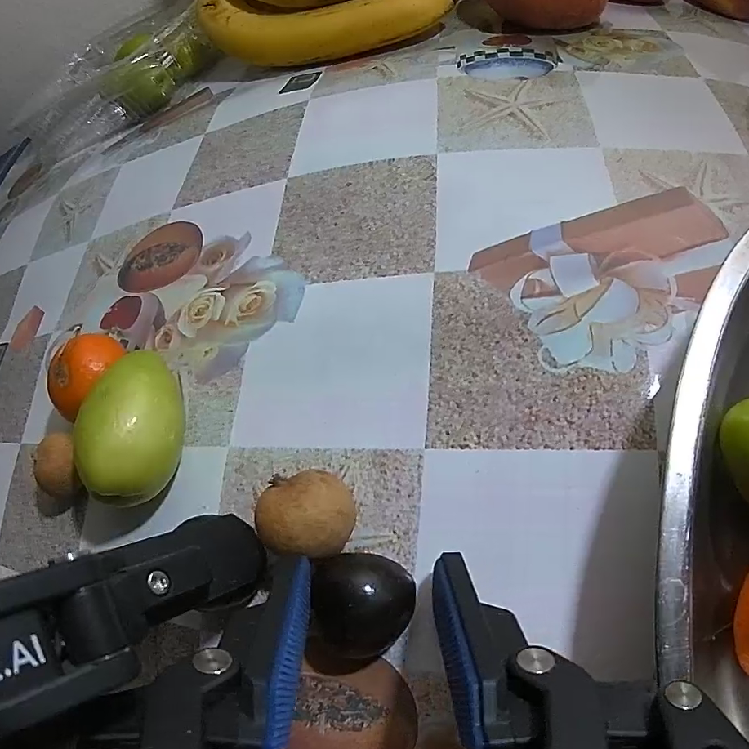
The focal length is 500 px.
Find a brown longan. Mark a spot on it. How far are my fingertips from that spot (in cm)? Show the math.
Where the fingertips would meet: pixel (369, 577), depth ≈ 12.9 cm
Brown longan: pixel (305, 513), depth ≈ 12.7 cm
Ahead = object depth - fingertip depth = 12.7 - 12.9 = -0.2 cm
Right of the fingertips ≈ -1.6 cm
Down from the fingertips ≈ -1.8 cm
Total distance = sqrt(ahead^2 + right^2 + down^2) = sqrt((-0.2)^2 + (-1.6)^2 + (-1.8)^2) = 2.4 cm
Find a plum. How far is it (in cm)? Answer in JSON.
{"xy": [365, 601], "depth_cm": 11.8}
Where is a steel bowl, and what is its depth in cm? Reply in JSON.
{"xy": [679, 450], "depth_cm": 9.1}
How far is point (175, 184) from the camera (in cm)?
23.2
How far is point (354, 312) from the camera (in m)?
0.17
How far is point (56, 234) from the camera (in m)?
0.26
